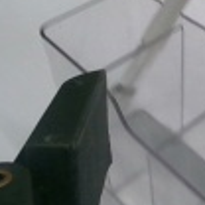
### Depth reading at the thin flat metal strip at pixel [162, 22] in cm?
The distance from the camera to the thin flat metal strip at pixel [162, 22] is 20.7 centimeters.

### The surface at [26, 52]: less than 70 centimeters from camera? Yes or no?
yes

### How big is the depth gap between the surface at [3, 16] and the surface at [30, 103] in cm?
The extra depth of the surface at [3, 16] over the surface at [30, 103] is 8.4 centimeters.

### From where this photo was taken, how far away is the surface at [172, 73] in cm?
Looking through the camera, the surface at [172, 73] is about 23.5 centimeters away.

### For the surface at [186, 34] and the surface at [18, 85], whose distance to the camera is larger?
Depth comparison of the surface at [186, 34] and the surface at [18, 85]: the farther is the surface at [18, 85].

